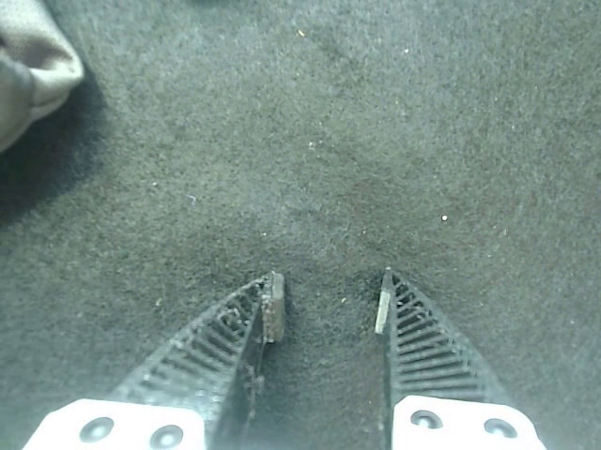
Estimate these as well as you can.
How far apart are the point at (248, 284) and the black table at pixel (422, 142) in real space, point to point?
a) 6.8 centimetres b) 10.3 centimetres c) 4.5 centimetres d) 15.7 centimetres
a
i need the depth for the point at (248, 284)
a) 11.9 centimetres b) 23.5 centimetres c) 46.6 centimetres
a
What is the depth value of the black table at pixel (422, 142)?
a) 13.1 centimetres b) 28.0 centimetres
a
So how far away from us is the point at (466, 380) in this picture?
a) 8.6 centimetres b) 4.8 centimetres
a
